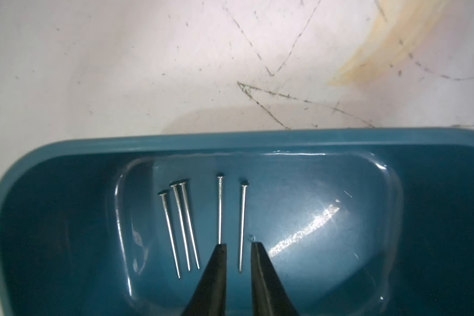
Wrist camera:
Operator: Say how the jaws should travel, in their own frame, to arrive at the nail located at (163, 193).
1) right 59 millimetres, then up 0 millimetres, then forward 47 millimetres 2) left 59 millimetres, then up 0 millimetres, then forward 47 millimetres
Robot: 2
